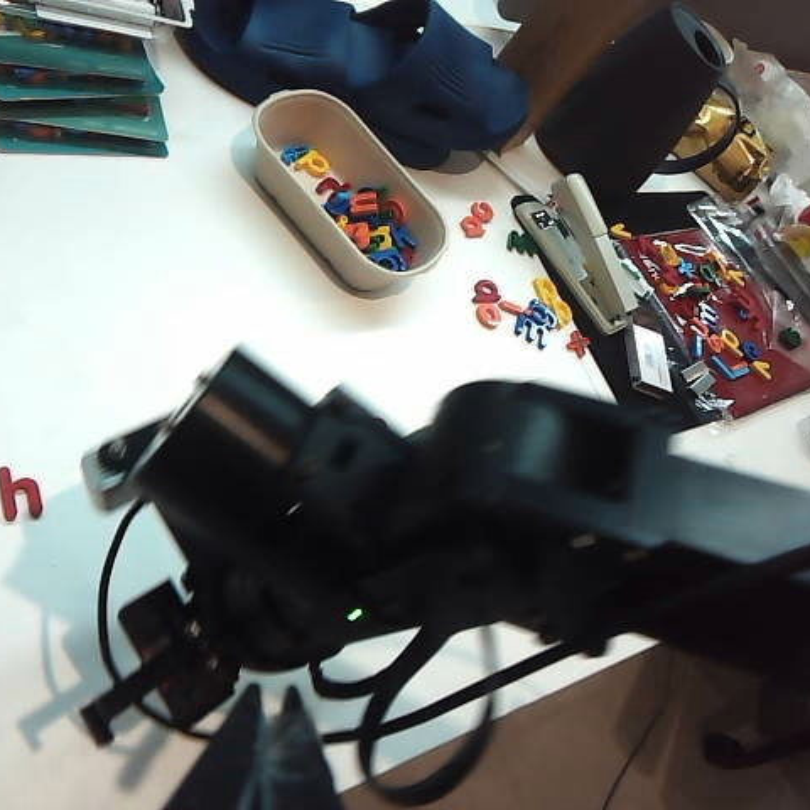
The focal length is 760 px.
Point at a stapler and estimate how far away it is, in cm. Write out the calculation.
Location: (569, 232)
Opposite edges: (553, 205), (614, 331)
Apparent span = √((614 − 553)² + (331 − 205)²) = 140 px
Real span ≈ 13.9 cm
Distance from the camera = focal length × real span / apparent span = 760 × 13.9 / 140 = 75.5 cm
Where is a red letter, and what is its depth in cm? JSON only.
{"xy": [24, 485], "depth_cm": 44.7}
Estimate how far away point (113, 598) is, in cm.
44.3
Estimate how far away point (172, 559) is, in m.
0.47
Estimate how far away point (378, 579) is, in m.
0.23
